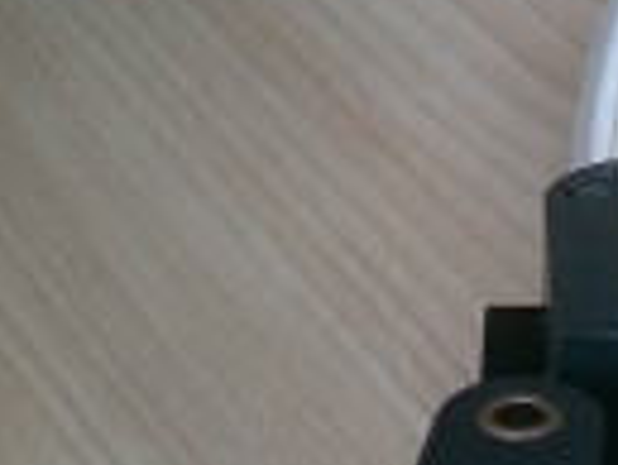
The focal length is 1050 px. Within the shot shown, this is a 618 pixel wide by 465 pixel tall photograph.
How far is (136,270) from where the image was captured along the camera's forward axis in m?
0.199

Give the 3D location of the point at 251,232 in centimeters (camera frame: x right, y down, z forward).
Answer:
(-0.9, 0.0, 19.3)

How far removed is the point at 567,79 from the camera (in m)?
0.180

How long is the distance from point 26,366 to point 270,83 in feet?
0.219

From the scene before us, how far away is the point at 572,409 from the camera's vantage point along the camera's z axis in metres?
0.071

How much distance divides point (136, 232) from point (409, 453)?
0.070 m

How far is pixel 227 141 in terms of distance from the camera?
20.4 cm

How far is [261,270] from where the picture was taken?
0.188m

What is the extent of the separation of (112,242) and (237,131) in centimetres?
3.0

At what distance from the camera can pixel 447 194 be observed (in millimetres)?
180

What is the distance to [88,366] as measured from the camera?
19.4cm

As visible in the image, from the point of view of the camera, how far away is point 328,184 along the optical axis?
0.625 feet

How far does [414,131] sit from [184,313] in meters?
0.051

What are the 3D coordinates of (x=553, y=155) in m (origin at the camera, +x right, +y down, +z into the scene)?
(0.042, -0.013, 0.174)

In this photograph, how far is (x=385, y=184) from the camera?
185 mm

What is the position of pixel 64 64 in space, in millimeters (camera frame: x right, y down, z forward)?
(-48, -35, 230)
